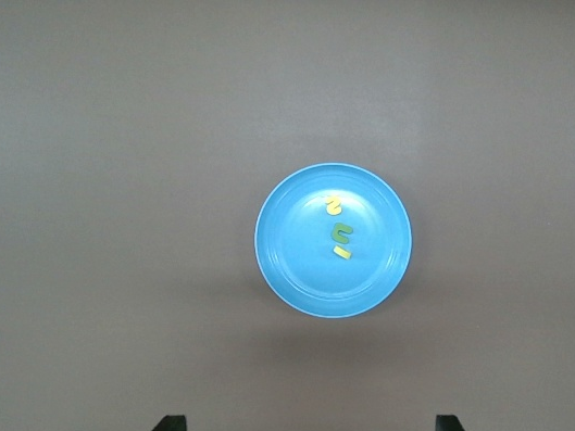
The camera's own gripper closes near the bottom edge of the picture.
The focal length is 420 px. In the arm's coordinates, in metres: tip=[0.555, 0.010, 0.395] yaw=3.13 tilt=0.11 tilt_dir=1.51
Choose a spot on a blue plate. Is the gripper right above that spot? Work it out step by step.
Blue plate: pixel (332, 239)
Spot straight below the gripper: (332, 254)
Offset right in the image ≈ 0.000 m
Offset up in the image ≈ 0.020 m
Image right, in the arm's axes = (cos(yaw), sin(yaw)) = (cos(3.13), sin(3.13)) = (-1.000, 0.012)
Image up, in the arm's axes = (-sin(yaw), cos(yaw)) = (-0.012, -1.000)
Move = offset right × image right + offset up × image up = 0.000 × (-1.000, 0.012) + 0.020 × (-0.012, -1.000) = (0.000, -0.020) m
Goal = tip + move = (0.555, 0.010) + (0.000, -0.020) = (0.555, -0.010) m
Distance to move = √(0.000² + (-0.020)²) = 0.02000 m
Lined up (within 0.02 m)? 0.02000 ≥ 0.02, so no
